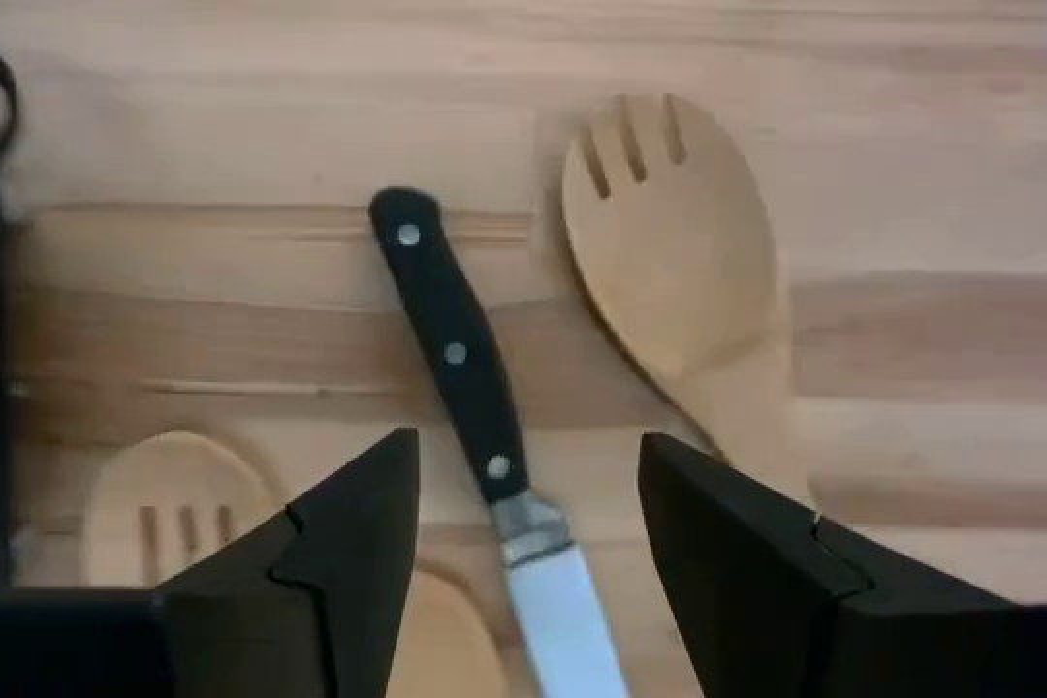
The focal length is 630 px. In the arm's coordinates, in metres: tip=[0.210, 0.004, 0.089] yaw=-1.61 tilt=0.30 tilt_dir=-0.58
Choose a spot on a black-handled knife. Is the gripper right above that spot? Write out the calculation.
Black-handled knife: at (475, 437)
Spot straight below the gripper: (459, 389)
Gap right in the picture ≈ 0.006 m
Gap up in the picture ≈ -0.016 m
Picture right, in the arm's axes = (cos(yaw), sin(yaw)) = (cos(-1.61), sin(-1.61)) = (-0.039, -0.999)
Picture up, in the arm's axes = (-sin(yaw), cos(yaw)) = (0.999, -0.039)
Move = gap right * picture right + gap up * picture up = 0.006 * (-0.039, -0.999) + (-0.016) * (0.999, -0.039) = (-0.016, -0.005) m
Goal = tip + move = (0.210, 0.004) + (-0.016, -0.005) = (0.194, -0.001) m
Distance to move = sqrt((-0.016)^2 + (-0.005)^2) = 0.017 m
Lined up (within 0.02 m)? 0.017 < 0.02, so yes
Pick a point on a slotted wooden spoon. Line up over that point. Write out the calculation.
Slotted wooden spoon: at (669, 262)
Spot straight below the gripper: (459, 389)
Gap right in the picture ≈ 0.071 m
Gap up in the picture ≈ 0.041 m
Picture right, in the arm's axes = (cos(yaw), sin(yaw)) = (cos(-1.61), sin(-1.61)) = (-0.039, -0.999)
Picture up, in the arm's axes = (-sin(yaw), cos(yaw)) = (0.999, -0.039)
Move = gap right * picture right + gap up * picture up = 0.071 * (-0.039, -0.999) + 0.041 * (0.999, -0.039) = (0.038, -0.073) m
Goal = tip + move = (0.210, 0.004) + (0.038, -0.073) = (0.248, -0.069) m
Distance to move = sqrt(0.038^2 + (-0.073)^2) = 0.082 m
Lined up to begin with (within 0.02 m)? 0.082 >= 0.02, so no
